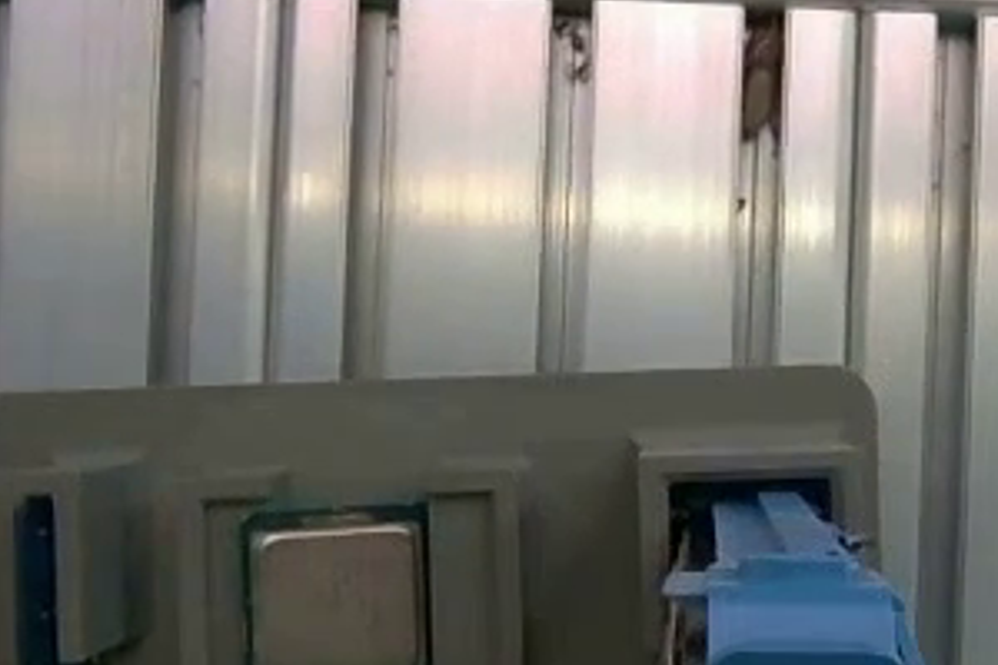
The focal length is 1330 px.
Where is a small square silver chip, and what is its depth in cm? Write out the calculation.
Pixel: (331, 580)
Edges: (251, 603), (420, 603)
Size in pixels = 420 - 251 = 169 px
Physical size ~ 3.1 cm
Distance = focal length * physical size / size in pixels = 1330 * 3.1 / 169 = 24.4 cm
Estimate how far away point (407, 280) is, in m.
0.27
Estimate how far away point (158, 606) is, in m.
0.26
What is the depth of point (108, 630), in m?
0.25
